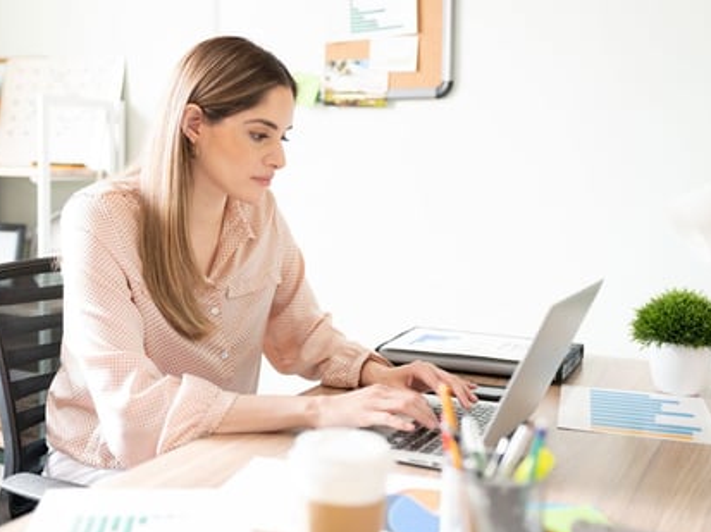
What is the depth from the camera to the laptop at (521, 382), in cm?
107.1
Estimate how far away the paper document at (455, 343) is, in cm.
167.5
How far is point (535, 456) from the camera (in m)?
0.613
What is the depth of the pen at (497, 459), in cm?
77.3
